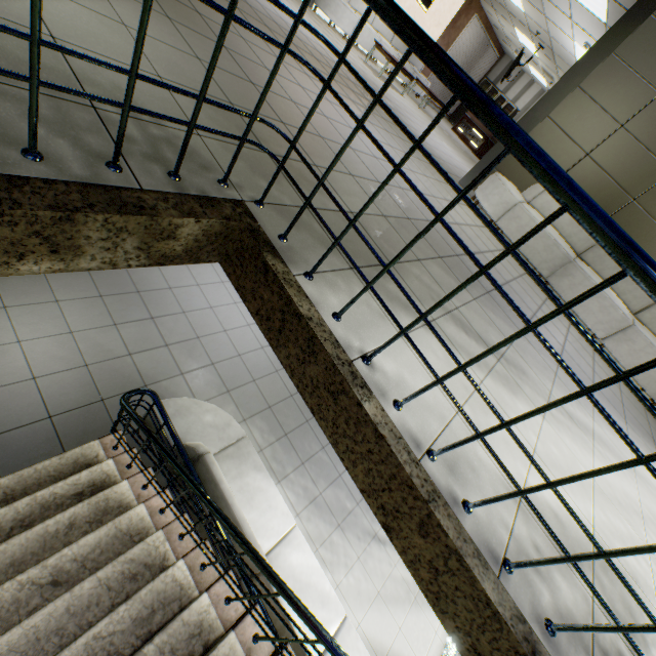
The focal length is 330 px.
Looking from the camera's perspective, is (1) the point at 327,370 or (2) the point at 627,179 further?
(2) the point at 627,179

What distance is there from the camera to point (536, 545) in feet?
4.94

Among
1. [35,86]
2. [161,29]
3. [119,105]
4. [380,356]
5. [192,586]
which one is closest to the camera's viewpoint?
[35,86]

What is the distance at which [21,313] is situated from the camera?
3959mm

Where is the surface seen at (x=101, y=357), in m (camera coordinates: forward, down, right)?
(4.21, 0.37, -2.90)

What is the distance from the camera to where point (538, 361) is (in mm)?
3074

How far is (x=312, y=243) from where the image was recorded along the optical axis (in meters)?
1.86

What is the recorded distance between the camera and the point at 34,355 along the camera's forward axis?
12.5 ft

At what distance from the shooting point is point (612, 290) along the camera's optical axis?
5234 mm

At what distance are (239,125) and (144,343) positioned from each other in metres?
3.54

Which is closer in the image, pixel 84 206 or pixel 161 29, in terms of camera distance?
pixel 84 206

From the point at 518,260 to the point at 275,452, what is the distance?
14.9ft

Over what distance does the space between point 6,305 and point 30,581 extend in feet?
10.1

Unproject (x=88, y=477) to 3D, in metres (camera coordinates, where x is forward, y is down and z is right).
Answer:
(3.19, 1.45, -2.33)

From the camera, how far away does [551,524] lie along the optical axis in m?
1.68

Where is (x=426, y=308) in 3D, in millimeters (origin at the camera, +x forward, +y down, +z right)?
(2281, -139, 688)

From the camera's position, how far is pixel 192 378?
475 cm

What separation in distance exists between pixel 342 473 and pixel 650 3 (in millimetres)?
8094

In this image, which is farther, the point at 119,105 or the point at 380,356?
the point at 380,356

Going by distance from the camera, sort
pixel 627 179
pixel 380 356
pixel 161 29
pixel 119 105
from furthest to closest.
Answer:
pixel 627 179 > pixel 161 29 > pixel 380 356 > pixel 119 105

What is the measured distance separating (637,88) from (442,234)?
168 inches

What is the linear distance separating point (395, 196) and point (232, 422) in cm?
324

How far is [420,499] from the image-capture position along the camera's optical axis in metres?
1.28
